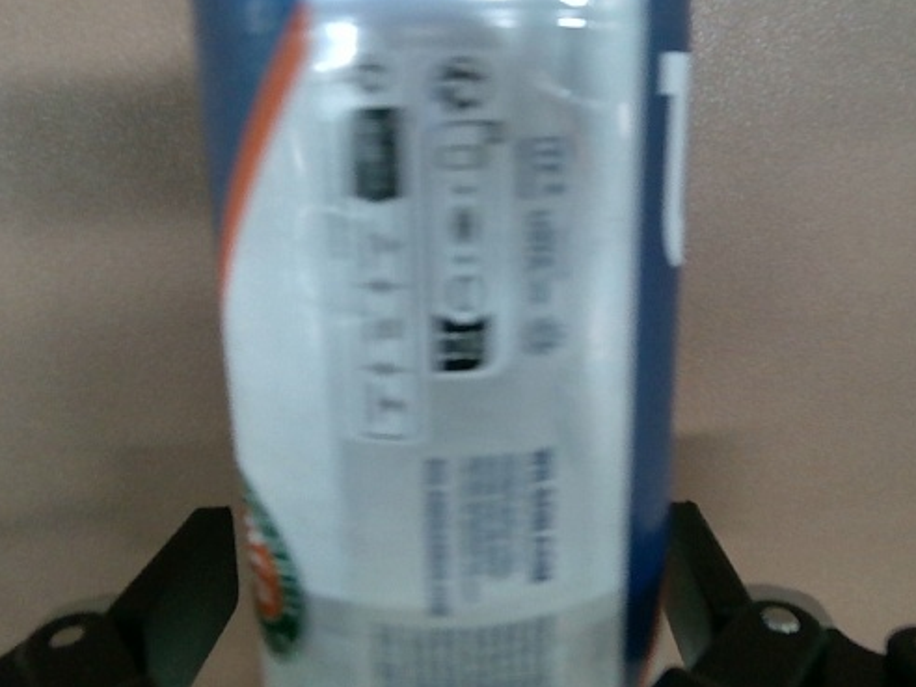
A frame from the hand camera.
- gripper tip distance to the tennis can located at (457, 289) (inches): 3.7
